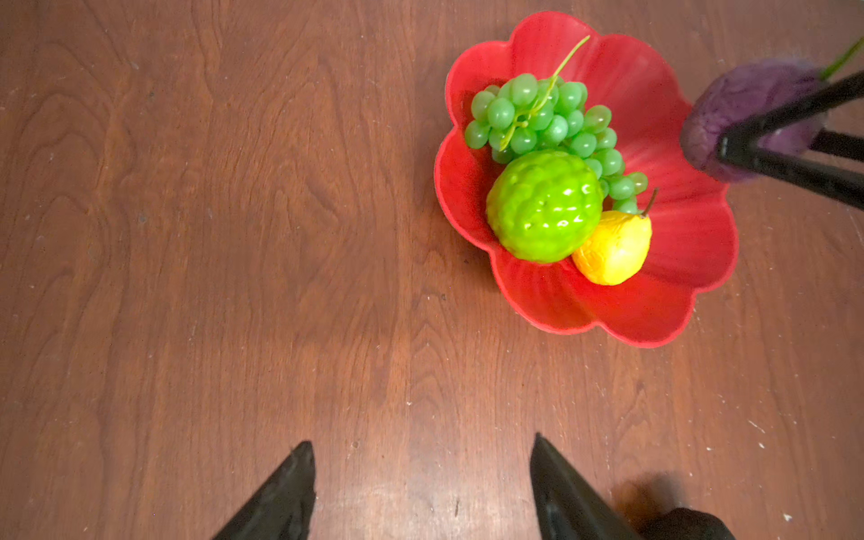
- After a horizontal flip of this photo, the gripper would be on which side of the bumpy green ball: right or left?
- right
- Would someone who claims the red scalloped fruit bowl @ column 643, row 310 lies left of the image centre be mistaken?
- yes
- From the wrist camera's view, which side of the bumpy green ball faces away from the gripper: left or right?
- right
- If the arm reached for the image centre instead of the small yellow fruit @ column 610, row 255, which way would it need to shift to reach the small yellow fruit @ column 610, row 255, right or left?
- right
